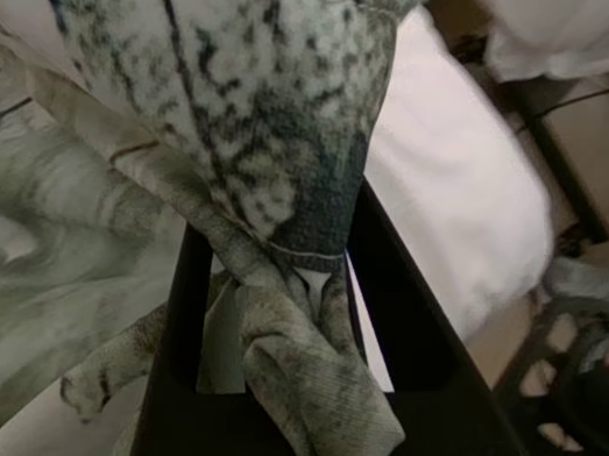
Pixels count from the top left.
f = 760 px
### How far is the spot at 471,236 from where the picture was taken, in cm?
58.5 centimetres, roughly.

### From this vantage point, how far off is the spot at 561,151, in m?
It's 1.556 metres away.

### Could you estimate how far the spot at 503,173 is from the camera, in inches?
24.4 inches, roughly.

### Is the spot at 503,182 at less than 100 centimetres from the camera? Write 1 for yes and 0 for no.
1

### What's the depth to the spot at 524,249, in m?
Roughly 0.634 metres.

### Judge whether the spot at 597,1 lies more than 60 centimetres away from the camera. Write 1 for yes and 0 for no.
1

